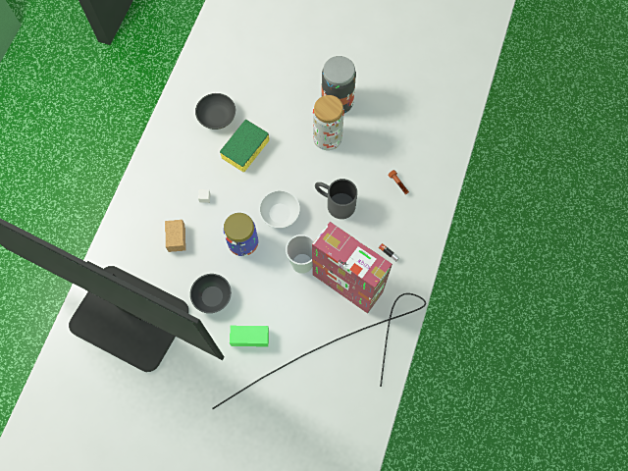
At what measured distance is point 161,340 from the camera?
150.6 centimetres

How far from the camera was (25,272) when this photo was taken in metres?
2.40

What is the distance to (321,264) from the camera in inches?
57.06

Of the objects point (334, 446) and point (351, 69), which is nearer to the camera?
point (334, 446)

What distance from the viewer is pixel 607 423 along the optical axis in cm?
222.5

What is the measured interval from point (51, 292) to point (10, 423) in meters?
0.97

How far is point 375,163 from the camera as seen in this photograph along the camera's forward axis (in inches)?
65.33

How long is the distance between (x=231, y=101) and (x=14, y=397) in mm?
1261

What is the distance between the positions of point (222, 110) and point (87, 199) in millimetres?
989

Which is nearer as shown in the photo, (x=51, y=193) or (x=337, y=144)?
(x=337, y=144)

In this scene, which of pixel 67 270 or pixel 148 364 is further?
pixel 148 364

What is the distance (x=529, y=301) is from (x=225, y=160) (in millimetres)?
1226

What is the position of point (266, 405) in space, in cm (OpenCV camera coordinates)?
(-9.8, 35.2, 146.9)

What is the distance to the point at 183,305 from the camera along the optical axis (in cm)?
153.3

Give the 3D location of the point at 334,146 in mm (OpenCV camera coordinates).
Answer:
(47, -207, 1653)

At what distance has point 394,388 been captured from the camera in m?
1.48

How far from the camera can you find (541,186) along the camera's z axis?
2.50 m

